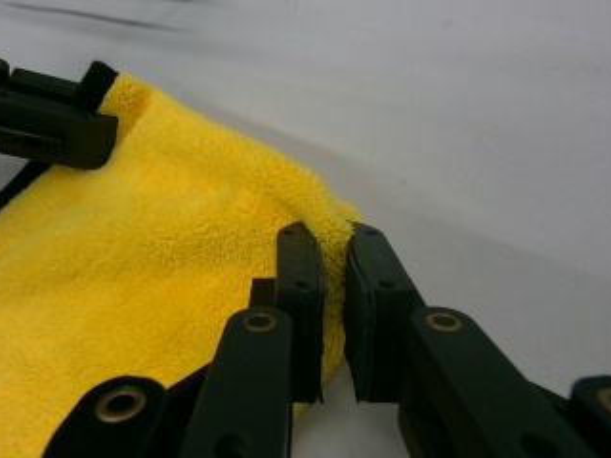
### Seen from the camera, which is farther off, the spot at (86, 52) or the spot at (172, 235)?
The spot at (86, 52).

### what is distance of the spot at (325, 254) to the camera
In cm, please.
9.7 cm.

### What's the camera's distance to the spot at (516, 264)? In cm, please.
11.5 cm.

